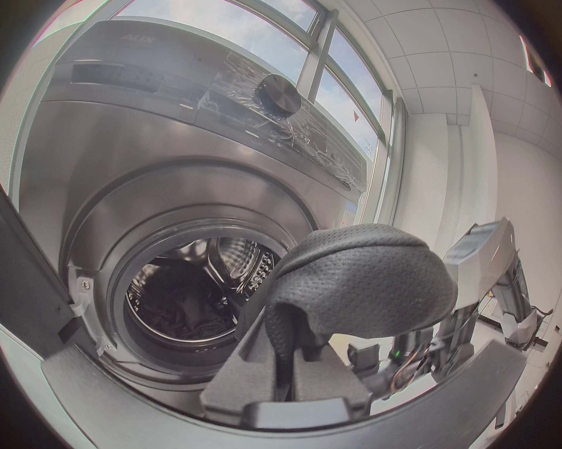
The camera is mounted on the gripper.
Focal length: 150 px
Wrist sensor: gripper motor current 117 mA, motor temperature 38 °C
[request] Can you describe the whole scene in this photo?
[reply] A gripper in the foreground holds a piece of dark, textured fabric in front of a grey front-loading washing machine. More dark fabric lies inside the machine, and part of another robot arm is visible on the right. Behind are large windows, white walls and a tiled ceiling.
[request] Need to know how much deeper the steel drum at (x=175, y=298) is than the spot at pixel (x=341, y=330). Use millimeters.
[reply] about 273mm
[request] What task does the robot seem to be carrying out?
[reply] Loading or unloading laundry
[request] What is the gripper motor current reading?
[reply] 117 mA
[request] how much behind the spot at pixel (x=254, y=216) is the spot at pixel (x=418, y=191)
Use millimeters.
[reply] about 1432mm
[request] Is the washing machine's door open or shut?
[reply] The door is open.
